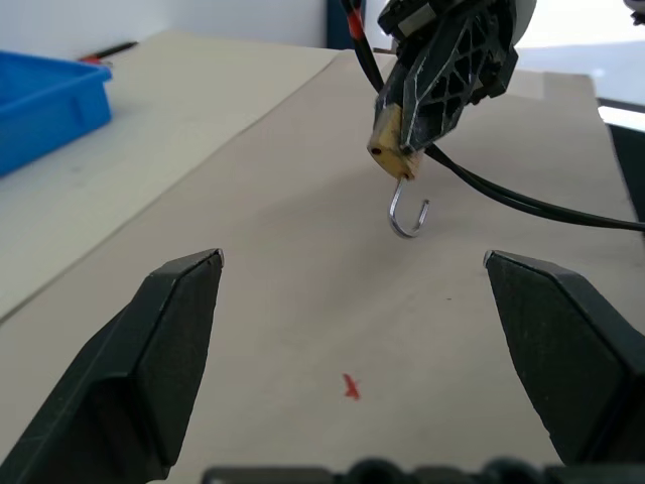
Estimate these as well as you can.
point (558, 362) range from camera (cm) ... 7.3
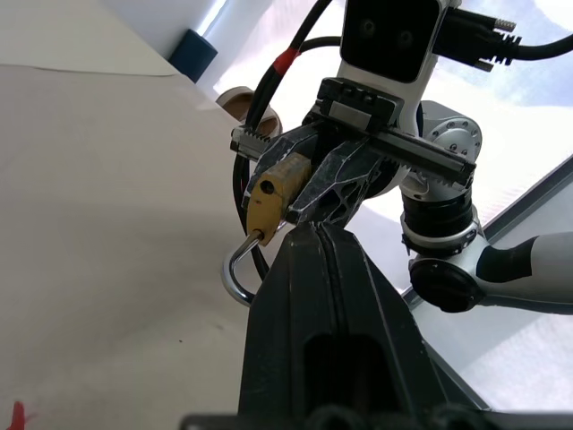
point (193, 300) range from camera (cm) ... 24.0
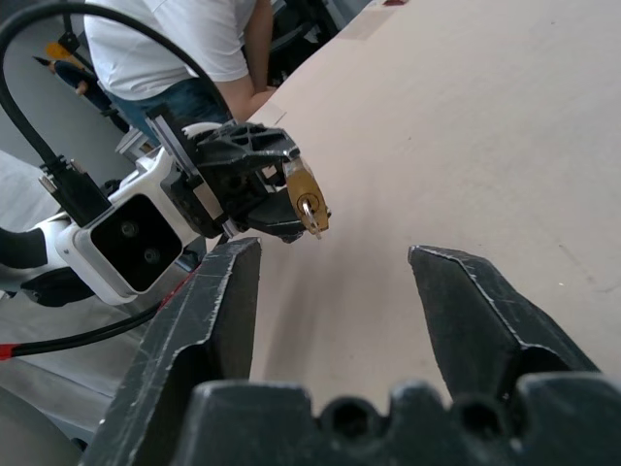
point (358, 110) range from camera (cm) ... 38.3
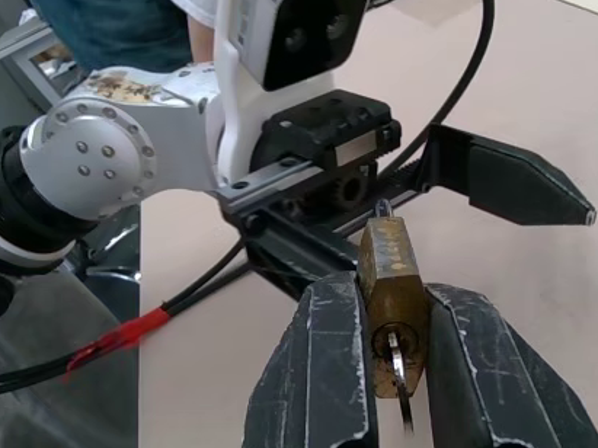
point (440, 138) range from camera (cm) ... 22.1
